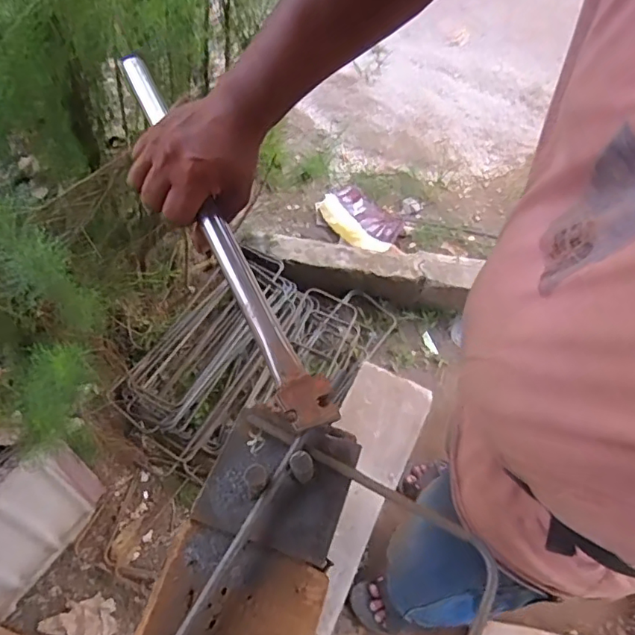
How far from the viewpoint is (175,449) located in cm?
121.3

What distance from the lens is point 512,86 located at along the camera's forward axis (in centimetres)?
197.0

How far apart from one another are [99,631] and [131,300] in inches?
27.18

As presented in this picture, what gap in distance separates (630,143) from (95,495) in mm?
1188

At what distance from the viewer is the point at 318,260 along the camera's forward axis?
1.48 m

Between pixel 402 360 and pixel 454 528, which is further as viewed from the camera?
pixel 402 360

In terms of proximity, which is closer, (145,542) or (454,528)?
(454,528)

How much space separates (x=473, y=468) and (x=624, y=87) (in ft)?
1.38

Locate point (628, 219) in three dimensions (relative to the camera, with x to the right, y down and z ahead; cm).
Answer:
(14.5, -4.6, 24.2)

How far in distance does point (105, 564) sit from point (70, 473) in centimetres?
22.7

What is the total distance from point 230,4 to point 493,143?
47.76 inches

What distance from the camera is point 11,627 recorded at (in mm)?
999

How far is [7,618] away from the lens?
100.7cm

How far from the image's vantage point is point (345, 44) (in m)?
0.44

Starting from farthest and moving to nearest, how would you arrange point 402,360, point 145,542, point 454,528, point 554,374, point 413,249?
1. point 413,249
2. point 402,360
3. point 145,542
4. point 454,528
5. point 554,374

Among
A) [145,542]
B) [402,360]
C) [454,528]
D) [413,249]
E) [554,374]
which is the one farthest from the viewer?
[413,249]

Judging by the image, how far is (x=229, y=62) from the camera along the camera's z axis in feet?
3.08

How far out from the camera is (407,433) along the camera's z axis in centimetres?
123.2

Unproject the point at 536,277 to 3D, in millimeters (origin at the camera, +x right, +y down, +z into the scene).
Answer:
(134, -24, 318)

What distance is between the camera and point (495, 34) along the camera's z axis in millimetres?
2070

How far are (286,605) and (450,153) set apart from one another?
5.594 ft

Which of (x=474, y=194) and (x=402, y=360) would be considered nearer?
(x=402, y=360)

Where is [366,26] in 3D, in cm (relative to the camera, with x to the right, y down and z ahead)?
(4.0, -23.7, 43.5)
